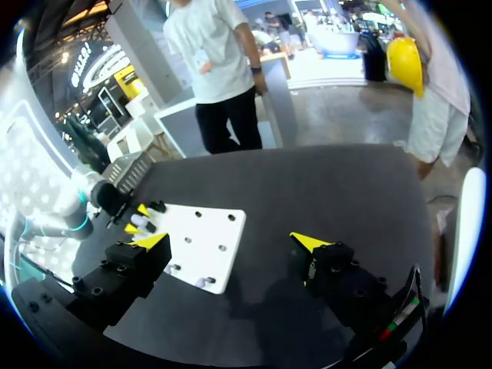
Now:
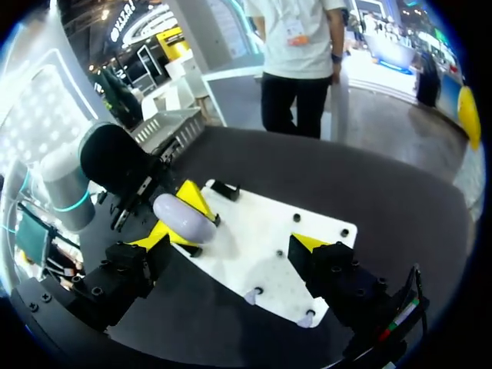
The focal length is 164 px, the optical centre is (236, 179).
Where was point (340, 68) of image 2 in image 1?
[263, 77]
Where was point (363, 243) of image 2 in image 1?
[252, 224]
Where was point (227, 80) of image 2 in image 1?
[176, 114]
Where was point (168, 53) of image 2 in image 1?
[127, 92]
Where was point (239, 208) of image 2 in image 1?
[167, 217]
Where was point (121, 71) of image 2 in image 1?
[85, 116]
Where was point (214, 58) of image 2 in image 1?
[168, 92]
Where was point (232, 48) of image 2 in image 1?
[182, 79]
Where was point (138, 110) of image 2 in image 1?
[106, 155]
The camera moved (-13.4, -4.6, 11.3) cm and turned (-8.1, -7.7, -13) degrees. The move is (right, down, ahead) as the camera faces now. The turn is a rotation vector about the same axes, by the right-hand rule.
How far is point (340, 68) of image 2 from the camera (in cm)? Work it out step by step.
In image 1: (263, 77)
Lens distortion: too large to triangulate
Depth ≈ 57.0 cm
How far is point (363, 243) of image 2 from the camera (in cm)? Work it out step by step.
In image 1: (252, 224)
Lens distortion: too large to triangulate
Depth ≈ 17.1 cm
